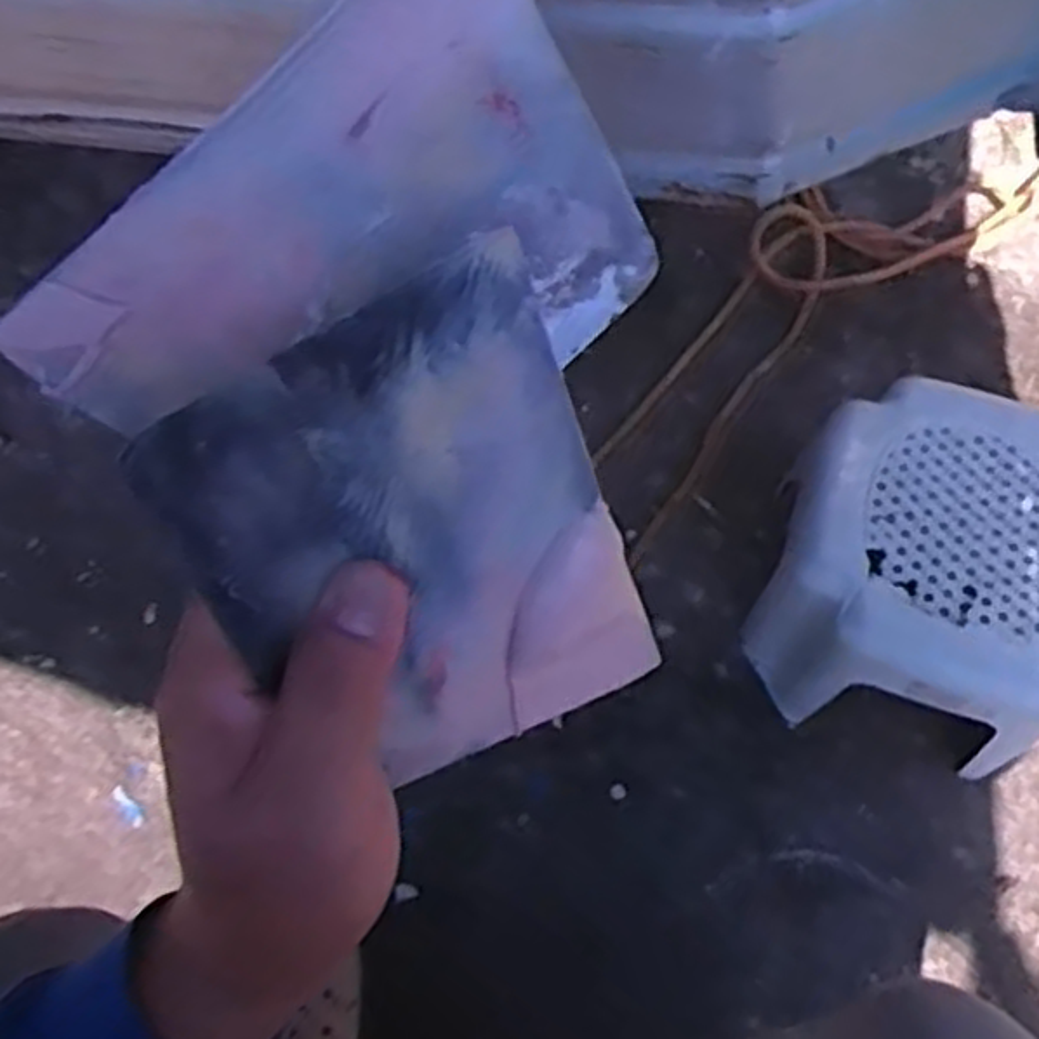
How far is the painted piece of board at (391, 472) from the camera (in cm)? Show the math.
Edge pixels: (309, 337), (539, 726)
True size ≈ 11.2 cm
Size in pixels = sqrt((539 - 309)^2 + (726 - 337)^2) = 452 px
Focal length ≈ 1100 px
Distance from the camera = focal length * true size / size in pixels = 1100 * 11.2 / 452 = 27.3 cm
